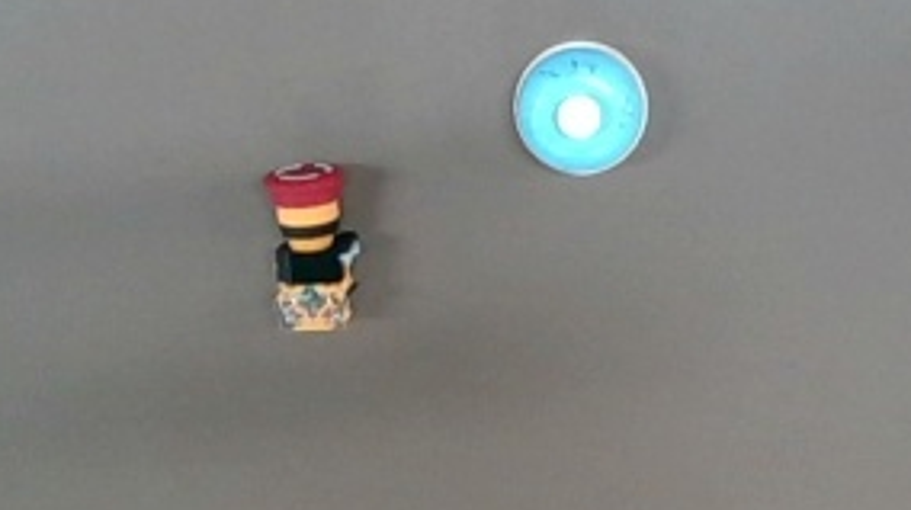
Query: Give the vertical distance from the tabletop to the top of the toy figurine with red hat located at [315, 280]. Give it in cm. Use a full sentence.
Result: The top of the toy figurine with red hat located at [315, 280] is 3 centimetres above the tabletop.
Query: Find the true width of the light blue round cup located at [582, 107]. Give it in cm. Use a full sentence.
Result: The light blue round cup located at [582, 107] measures 6 centimetres across.
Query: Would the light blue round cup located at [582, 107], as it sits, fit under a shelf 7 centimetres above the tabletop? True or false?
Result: True
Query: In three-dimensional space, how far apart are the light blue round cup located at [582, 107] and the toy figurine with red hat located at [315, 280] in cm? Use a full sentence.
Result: Measured in 3D, the distance from the light blue round cup located at [582, 107] to the toy figurine with red hat located at [315, 280] is 15 centimetres.
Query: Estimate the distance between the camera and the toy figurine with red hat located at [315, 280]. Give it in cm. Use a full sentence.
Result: The picture puts the toy figurine with red hat located at [315, 280] at a depth of 59 centimetres.
